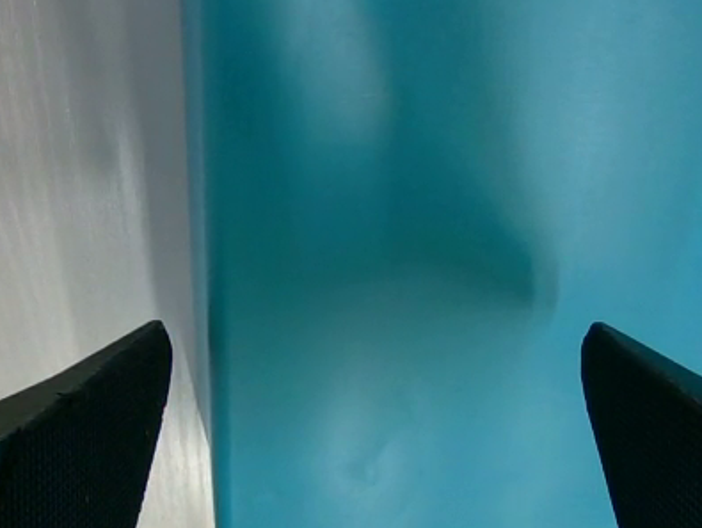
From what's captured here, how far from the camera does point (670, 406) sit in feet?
0.342

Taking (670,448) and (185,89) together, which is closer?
(670,448)

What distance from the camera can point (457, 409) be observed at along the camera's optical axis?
6.57 inches

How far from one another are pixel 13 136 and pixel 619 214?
144 millimetres

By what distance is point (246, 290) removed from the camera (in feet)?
0.455

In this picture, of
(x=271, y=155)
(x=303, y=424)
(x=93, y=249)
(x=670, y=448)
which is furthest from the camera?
(x=93, y=249)

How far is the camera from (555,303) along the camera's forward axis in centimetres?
15.9

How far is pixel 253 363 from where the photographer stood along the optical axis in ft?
0.484

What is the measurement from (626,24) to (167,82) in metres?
0.109

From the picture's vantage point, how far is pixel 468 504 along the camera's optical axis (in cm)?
18.4

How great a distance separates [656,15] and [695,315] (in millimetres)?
78

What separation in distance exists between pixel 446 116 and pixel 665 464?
0.235ft

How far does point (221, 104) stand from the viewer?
0.398 ft

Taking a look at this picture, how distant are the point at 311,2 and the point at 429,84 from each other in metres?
0.026

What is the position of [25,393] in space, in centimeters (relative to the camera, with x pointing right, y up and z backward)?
(-4.9, -1.9, -10.7)

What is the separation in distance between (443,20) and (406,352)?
2.79 inches

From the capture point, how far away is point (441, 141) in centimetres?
13.4

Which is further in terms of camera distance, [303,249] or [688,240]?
[688,240]

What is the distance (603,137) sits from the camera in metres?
0.142

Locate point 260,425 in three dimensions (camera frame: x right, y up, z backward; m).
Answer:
(-0.020, -0.036, -0.156)

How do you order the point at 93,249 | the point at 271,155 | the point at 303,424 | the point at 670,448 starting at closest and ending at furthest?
1. the point at 670,448
2. the point at 271,155
3. the point at 303,424
4. the point at 93,249

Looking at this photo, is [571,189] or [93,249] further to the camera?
[93,249]

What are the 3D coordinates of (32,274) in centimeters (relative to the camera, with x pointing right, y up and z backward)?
(-8.5, -0.3, -19.1)
